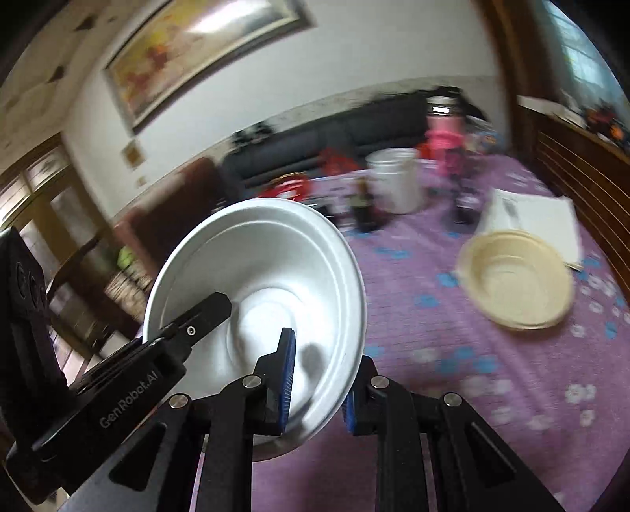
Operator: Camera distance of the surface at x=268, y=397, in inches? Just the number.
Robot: 2.9
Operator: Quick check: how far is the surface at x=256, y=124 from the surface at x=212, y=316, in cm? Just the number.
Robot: 179.9
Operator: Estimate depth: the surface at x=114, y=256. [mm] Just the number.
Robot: 2504
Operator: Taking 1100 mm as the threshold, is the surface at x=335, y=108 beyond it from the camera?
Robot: Yes
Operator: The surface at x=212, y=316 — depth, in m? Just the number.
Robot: 0.140
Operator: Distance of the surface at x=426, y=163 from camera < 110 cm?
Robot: Yes
